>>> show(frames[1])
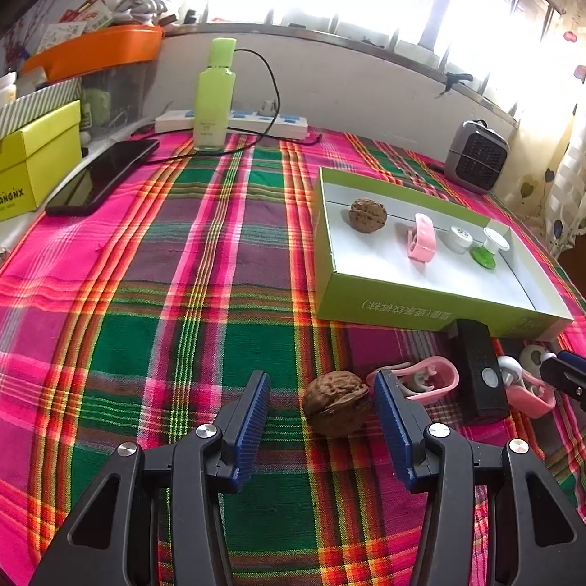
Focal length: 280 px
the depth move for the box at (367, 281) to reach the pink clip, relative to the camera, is farther
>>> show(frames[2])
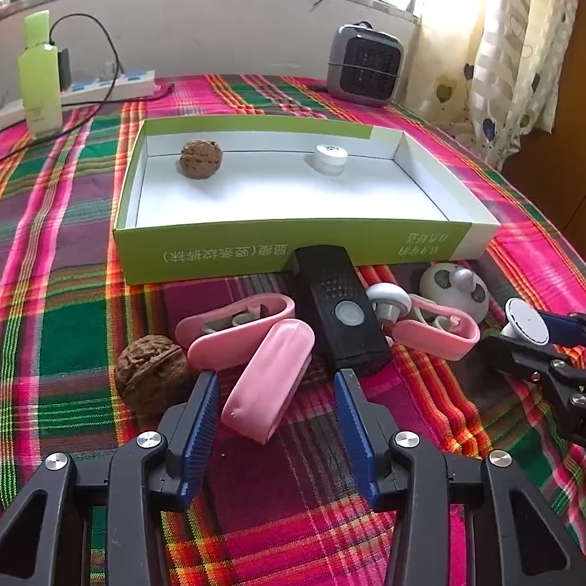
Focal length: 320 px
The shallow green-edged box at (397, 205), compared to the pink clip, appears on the right side in the image.
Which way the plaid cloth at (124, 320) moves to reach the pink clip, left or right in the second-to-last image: right.
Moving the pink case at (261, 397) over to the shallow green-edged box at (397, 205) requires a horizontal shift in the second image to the right.
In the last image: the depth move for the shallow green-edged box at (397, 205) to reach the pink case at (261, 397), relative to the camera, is closer
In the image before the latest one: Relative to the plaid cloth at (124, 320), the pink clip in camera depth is farther.
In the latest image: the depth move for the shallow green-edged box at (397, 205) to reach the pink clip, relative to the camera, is closer
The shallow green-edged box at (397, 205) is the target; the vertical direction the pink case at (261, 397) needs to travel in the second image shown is up.
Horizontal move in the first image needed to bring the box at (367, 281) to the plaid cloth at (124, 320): left.
